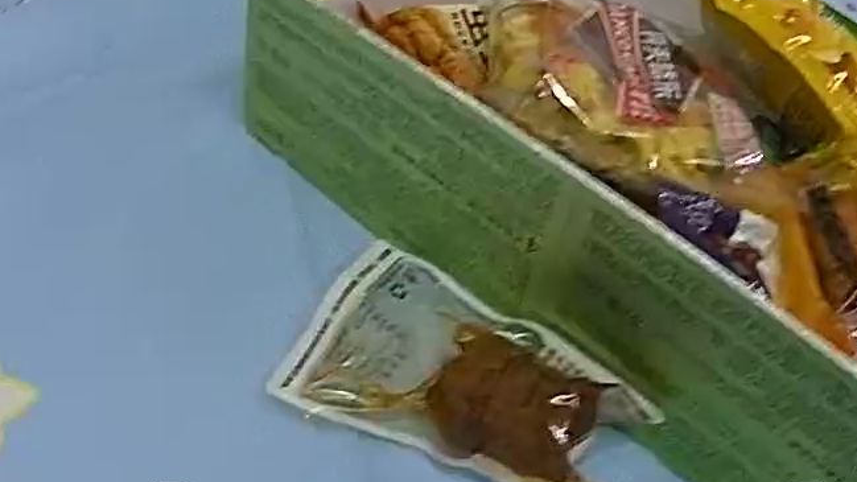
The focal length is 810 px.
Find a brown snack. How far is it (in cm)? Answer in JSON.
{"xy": [497, 398], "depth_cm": 20.4}
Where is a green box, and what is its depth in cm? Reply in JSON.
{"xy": [761, 410], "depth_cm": 19.3}
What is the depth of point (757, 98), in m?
0.29
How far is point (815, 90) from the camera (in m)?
0.26
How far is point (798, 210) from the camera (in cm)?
24.3
